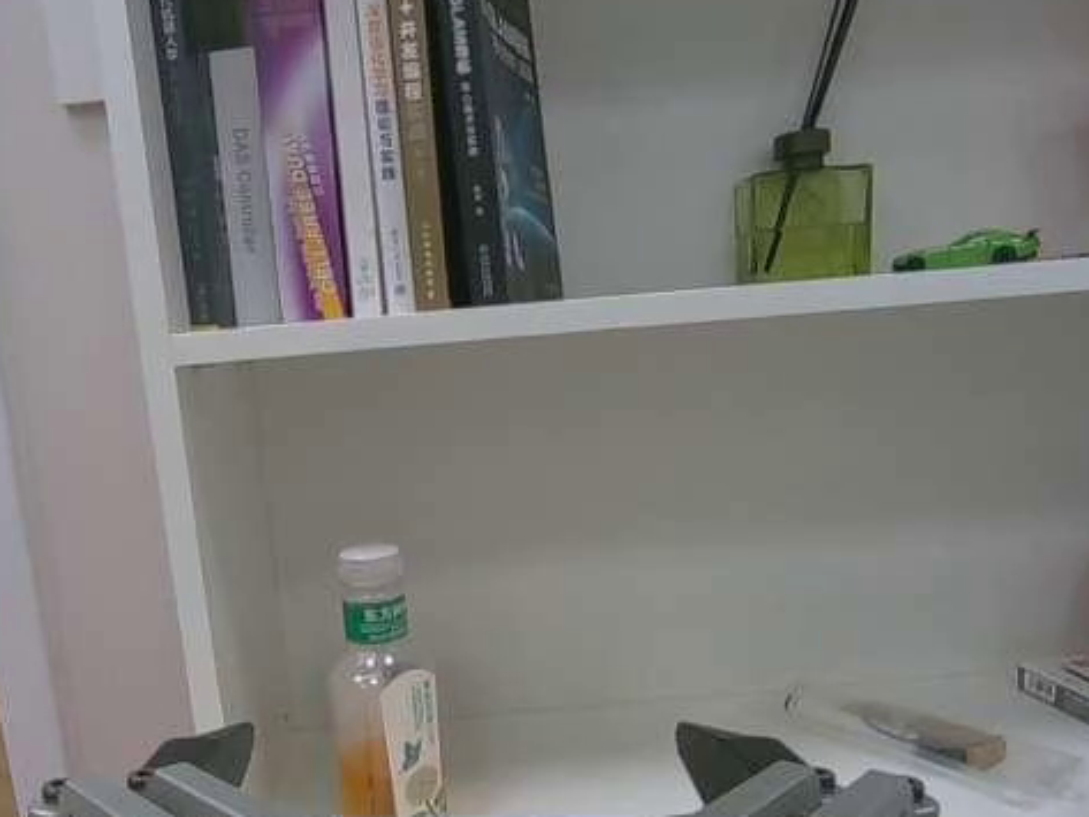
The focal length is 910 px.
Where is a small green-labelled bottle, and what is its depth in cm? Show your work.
Pixel: (802, 215)
Edge pixels: (735, 205), (871, 205)
Size in pixels = 871 − 735 = 136 px
True size ≈ 9.9 cm
Distance = focal length × true size / size in pixels = 910 × 9.9 / 136 = 66.2 cm
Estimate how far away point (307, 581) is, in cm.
78.2
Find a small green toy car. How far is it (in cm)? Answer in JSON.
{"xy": [993, 245], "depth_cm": 56.1}
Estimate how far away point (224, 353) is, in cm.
50.8
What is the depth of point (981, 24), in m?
0.697
